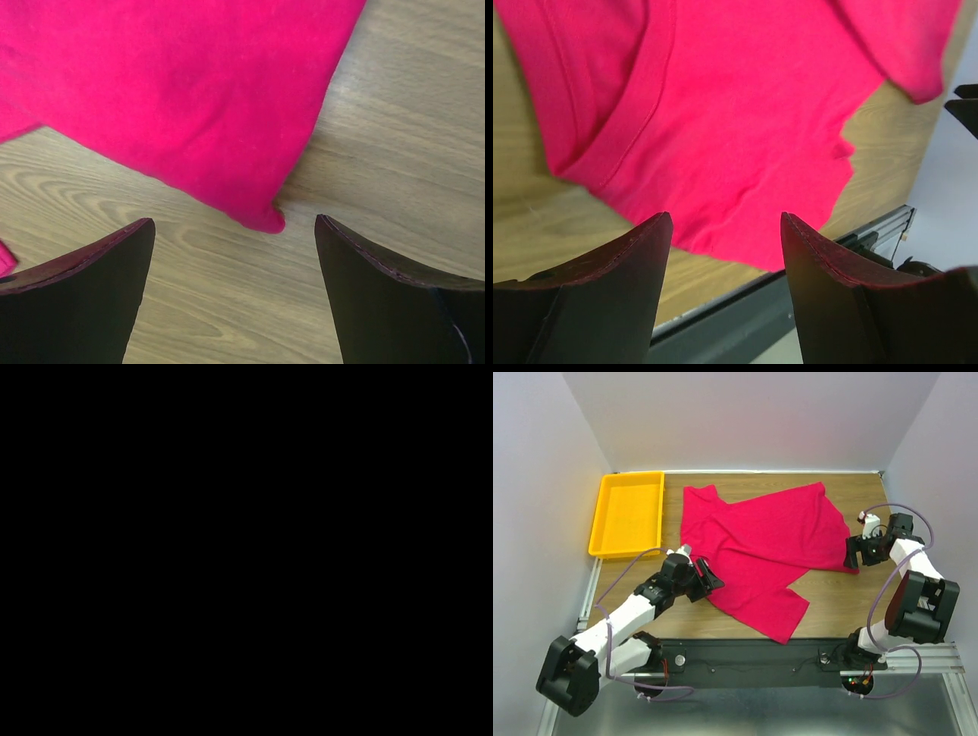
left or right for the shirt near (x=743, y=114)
Right.

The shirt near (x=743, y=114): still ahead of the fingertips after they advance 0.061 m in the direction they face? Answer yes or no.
Yes.

